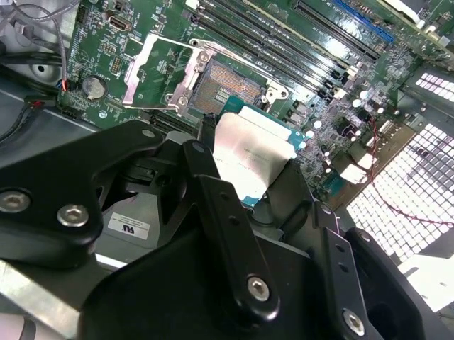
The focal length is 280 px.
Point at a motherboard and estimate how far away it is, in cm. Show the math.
Position in the image: (323, 65)
Edges: (59, 96), (396, 96)
Size in pixels = 396 − 59 = 337 px
Real size ≈ 32.8 cm
Distance from the camera = focal length × real size ÷ size in pixels = 280 × 32.8 ÷ 337 = 27.3 cm
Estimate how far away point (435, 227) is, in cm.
20.5
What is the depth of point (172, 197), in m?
0.11
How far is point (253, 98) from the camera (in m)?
0.27
